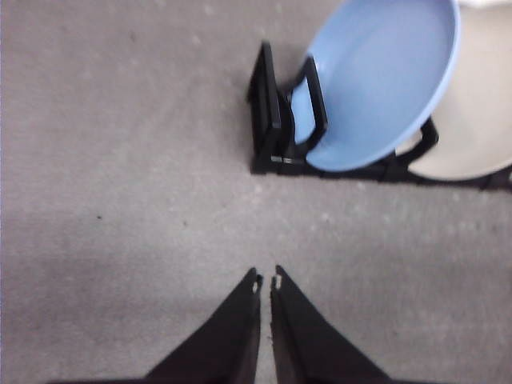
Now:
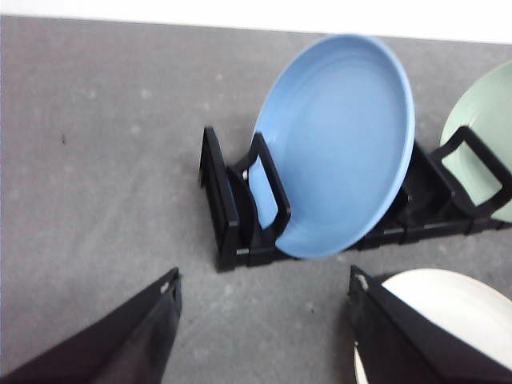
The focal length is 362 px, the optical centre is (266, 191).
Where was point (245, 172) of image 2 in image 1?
[289, 93]
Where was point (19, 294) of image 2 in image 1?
[87, 153]
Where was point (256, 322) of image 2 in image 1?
[278, 217]
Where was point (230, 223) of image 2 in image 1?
[274, 125]
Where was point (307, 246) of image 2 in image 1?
[335, 162]
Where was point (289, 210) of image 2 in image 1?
[325, 125]
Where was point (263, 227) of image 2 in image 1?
[297, 143]
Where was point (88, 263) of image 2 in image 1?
[145, 142]
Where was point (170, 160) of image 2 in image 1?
[223, 73]
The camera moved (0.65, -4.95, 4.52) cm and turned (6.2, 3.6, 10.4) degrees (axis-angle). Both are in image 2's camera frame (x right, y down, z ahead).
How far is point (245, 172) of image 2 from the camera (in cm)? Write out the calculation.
Same point in image 1: (289, 93)
Lens distortion: small
Without the rotation = (289, 93) rotated by (-6.2, -3.6, -10.4) degrees = (252, 133)
Shift in y = 133 - 172 = -39 px
Pixels from centre = 133 - 191 = -58 px
Depth = (focal length * move down - pixels from centre * move ahead) / shift = (362 * (-4.95) - (-58) * 4.52) / (-39) = (-1791.9 - (-262.16)) / (-39) = -1529.74 / (-39) = 39.2 cm
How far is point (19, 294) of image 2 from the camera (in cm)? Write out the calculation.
Same point in image 1: (87, 153)
Lens distortion: small
Without the rotation = (87, 153) rotated by (-6.2, -3.6, -10.4) degrees = (57, 228)
Shift in y = 228 - 294 = -66 px
Pixels from centre = 228 - 191 = 37 px
Depth = (focal length * move down - pixels from centre * move ahead) / shift = (362 * (-4.95) - 37 * 4.52) / (-66) = (-1791.9 - 167.24) / (-66) = -1959.14 / (-66) = 29.7 cm
